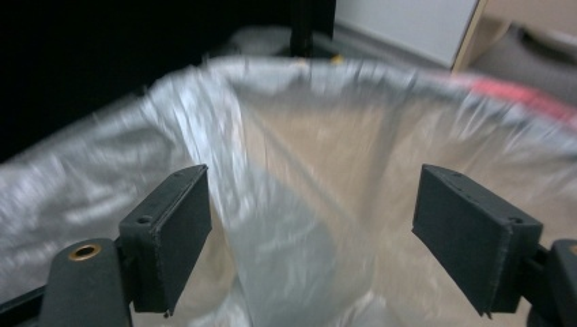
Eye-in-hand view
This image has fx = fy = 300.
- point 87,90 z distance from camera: 43.6 inches
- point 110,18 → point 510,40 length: 77.5 inches
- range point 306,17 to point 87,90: 40.0 inches
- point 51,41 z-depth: 37.4 inches
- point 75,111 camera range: 44.2 inches
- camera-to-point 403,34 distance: 59.8 inches
